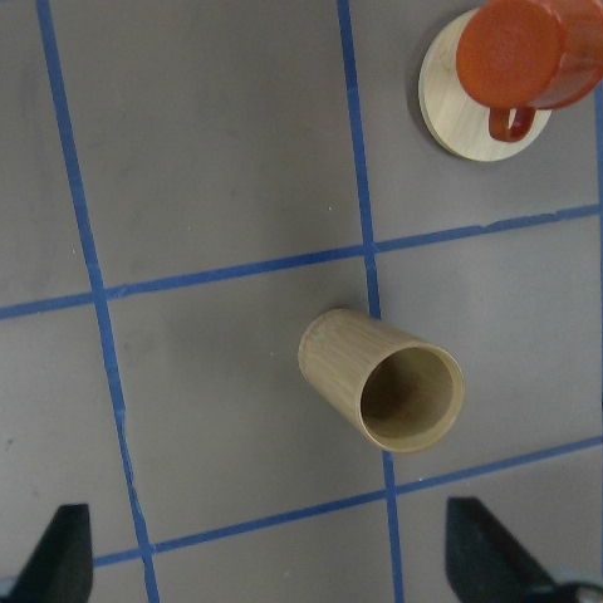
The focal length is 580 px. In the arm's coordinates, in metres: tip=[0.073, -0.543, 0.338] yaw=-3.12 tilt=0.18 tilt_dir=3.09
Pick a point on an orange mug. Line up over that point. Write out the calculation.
Orange mug: pixel (529, 55)
Going straight down, the gripper lands at: (165, 322)
Gap right in the picture ≈ 0.207 m
Gap up in the picture ≈ 0.175 m
Picture right, in the arm's axes = (cos(yaw), sin(yaw)) = (cos(-3.12), sin(-3.12)) = (-1.000, -0.022)
Picture up, in the arm's axes = (-sin(yaw), cos(yaw)) = (0.022, -1.000)
Move = gap right × picture right + gap up × picture up = 0.207 × (-1.000, -0.022) + 0.175 × (0.022, -1.000) = (-0.203, -0.180) m
New position = tip + move = (0.073, -0.543) + (-0.203, -0.180) = (-0.130, -0.723) m
Length of the move = √((-0.203)² + (-0.180)²) = 0.271 m
Already lined up (within 0.02 m)? 0.271 ≥ 0.02, so no
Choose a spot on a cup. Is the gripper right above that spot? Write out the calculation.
Cup: pixel (392, 382)
Going straight down, the gripper lands at: (165, 322)
Gap right in the picture ≈ 0.185 m
Gap up in the picture ≈ -0.054 m
Picture right, in the arm's axes = (cos(yaw), sin(yaw)) = (cos(-3.12), sin(-3.12)) = (-1.000, -0.022)
Picture up, in the arm's axes = (-sin(yaw), cos(yaw)) = (0.022, -1.000)
Move = gap right × picture right + gap up × picture up = 0.185 × (-1.000, -0.022) + (-0.054) × (0.022, -1.000) = (-0.186, 0.050) m
New position = tip + move = (0.073, -0.543) + (-0.186, 0.050) = (-0.113, -0.493) m
Length of the move = √((-0.186)² + 0.050²) = 0.193 m
Lined up (within 0.02 m)? 0.193 ≥ 0.02, so no
